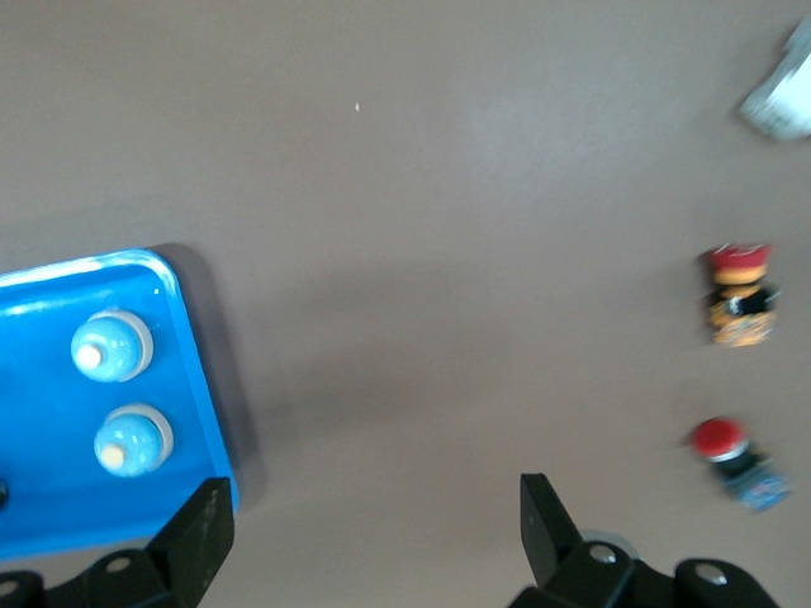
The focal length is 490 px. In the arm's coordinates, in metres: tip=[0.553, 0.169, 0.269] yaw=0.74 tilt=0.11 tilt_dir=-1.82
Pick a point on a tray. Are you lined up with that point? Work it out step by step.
Tray: at (190, 380)
Spot straight below the gripper: (421, 320)
Gap right in the image ≈ -0.196 m
Gap up in the image ≈ -0.047 m
Image right, in the arm's axes = (cos(yaw), sin(yaw)) = (cos(0.74), sin(0.74)) = (0.738, 0.674)
Image up, in the arm's axes = (-sin(yaw), cos(yaw)) = (-0.674, 0.738)
Move = gap right × image right + gap up × image up = -0.196 × (0.738, 0.674) + (-0.047) × (-0.674, 0.738) = (-0.113, -0.167) m
New position = tip + move = (0.553, 0.169) + (-0.113, -0.167) = (0.440, 0.002) m
Distance to move = √((-0.113)² + (-0.167)²) = 0.202 m
Lined up (within 0.02 m)? 0.202 ≥ 0.02, so no
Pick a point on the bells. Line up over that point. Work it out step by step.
Bells: at (110, 346)
Spot straight below the gripper: (421, 320)
Gap right in the image ≈ -0.261 m
Gap up in the image ≈ -0.016 m
Image right, in the arm's axes = (cos(yaw), sin(yaw)) = (cos(0.74), sin(0.74)) = (0.738, 0.674)
Image up, in the arm's axes = (-sin(yaw), cos(yaw)) = (-0.674, 0.738)
Move = gap right × image right + gap up × image up = -0.261 × (0.738, 0.674) + (-0.016) × (-0.674, 0.738) = (-0.182, -0.188) m
New position = tip + move = (0.553, 0.169) + (-0.182, -0.188) = (0.371, -0.019) m
Distance to move = √((-0.182)² + (-0.188)²) = 0.262 m
Already lined up (within 0.02 m)? 0.262 ≥ 0.02, so no
